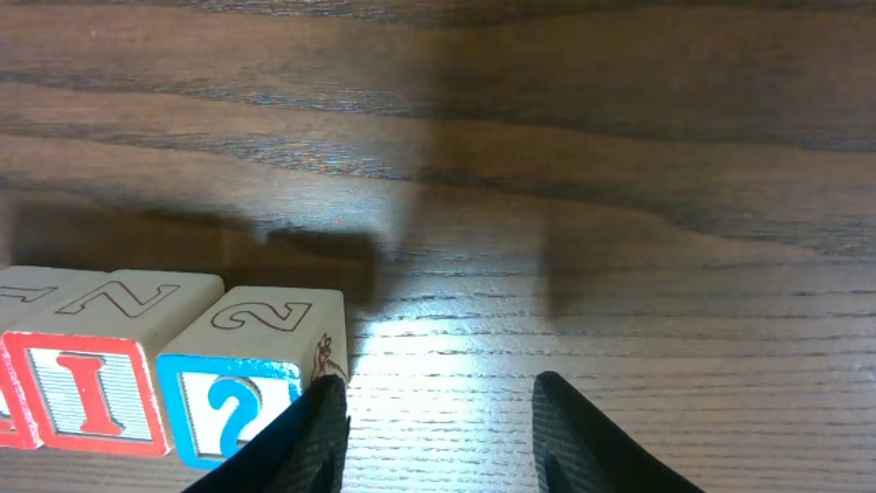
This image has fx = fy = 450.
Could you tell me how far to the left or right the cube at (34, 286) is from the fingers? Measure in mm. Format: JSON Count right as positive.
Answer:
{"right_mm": -95}
